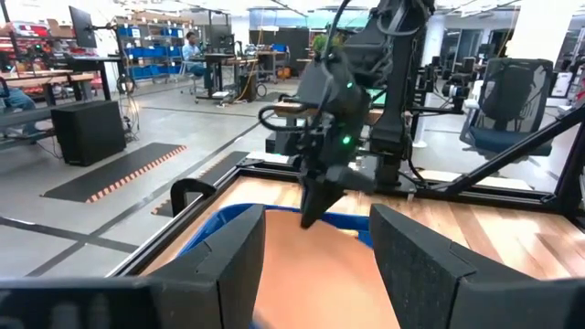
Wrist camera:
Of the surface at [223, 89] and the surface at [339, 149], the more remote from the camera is the surface at [223, 89].
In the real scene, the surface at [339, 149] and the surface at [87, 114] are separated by 3.36 metres, point to point.
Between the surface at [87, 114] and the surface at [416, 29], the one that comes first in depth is the surface at [416, 29].
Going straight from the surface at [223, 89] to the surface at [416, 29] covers 5.66 metres.
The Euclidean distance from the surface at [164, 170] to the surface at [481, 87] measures 3.03 metres.
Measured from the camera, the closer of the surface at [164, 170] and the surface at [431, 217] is the surface at [431, 217].
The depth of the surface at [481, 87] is 2.55 metres.
